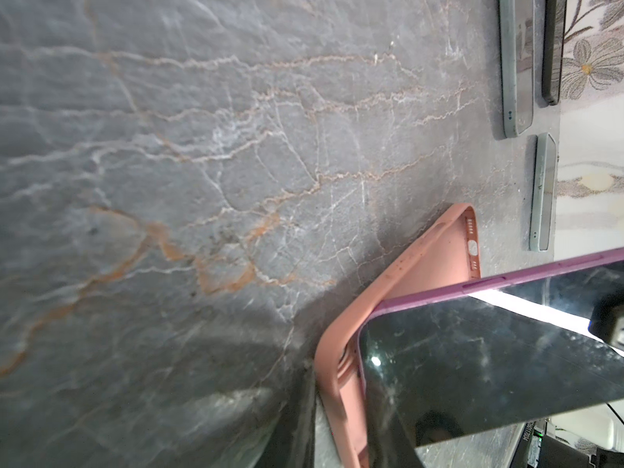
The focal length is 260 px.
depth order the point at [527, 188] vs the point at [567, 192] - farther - The point at [567, 192].
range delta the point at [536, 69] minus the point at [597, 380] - 0.195 m.
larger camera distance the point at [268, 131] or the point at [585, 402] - The point at [585, 402].
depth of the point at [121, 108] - 0.064 m.
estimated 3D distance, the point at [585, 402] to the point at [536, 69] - 0.366 m.
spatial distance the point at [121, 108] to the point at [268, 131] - 0.036 m.
